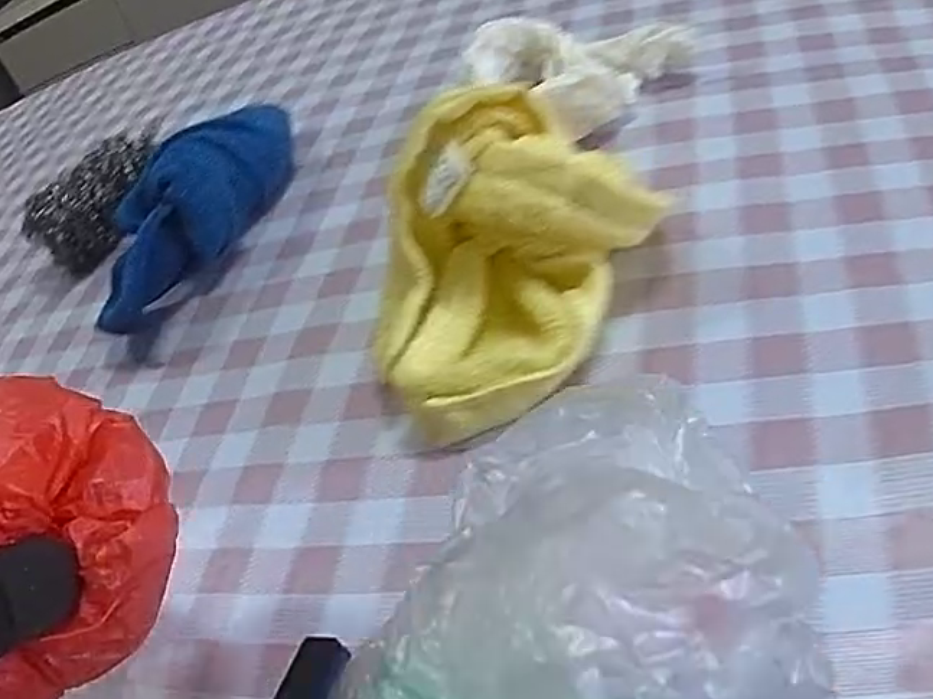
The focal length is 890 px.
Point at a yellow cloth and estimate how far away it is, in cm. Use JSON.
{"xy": [506, 221], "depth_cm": 22.7}
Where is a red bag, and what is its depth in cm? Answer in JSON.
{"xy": [26, 456], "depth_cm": 15.6}
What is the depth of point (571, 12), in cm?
40.0
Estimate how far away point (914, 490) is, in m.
0.18
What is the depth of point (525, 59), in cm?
34.1
